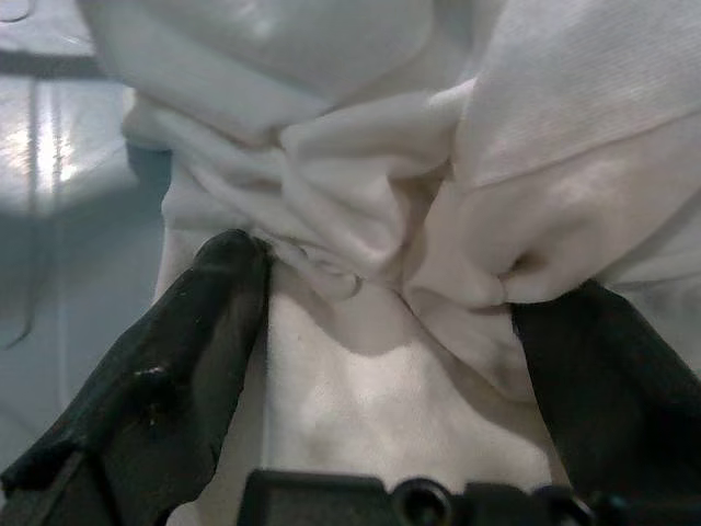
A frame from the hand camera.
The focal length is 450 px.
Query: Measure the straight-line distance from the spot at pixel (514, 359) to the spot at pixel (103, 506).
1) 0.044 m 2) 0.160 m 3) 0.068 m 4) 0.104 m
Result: 4)
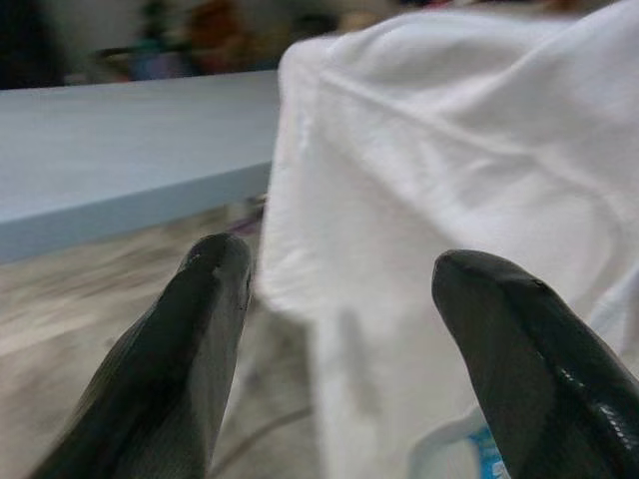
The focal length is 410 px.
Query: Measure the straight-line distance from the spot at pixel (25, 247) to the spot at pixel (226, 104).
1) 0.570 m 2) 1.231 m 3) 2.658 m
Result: 1)
